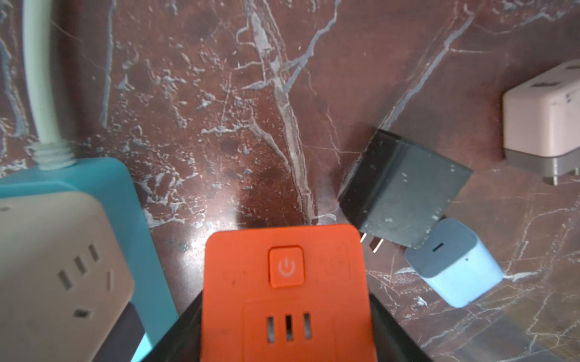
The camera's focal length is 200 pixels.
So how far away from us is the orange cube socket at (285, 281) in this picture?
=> 2.8 in.
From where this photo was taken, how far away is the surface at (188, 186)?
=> 4.9 in.
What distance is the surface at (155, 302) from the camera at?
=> 5.2 in.
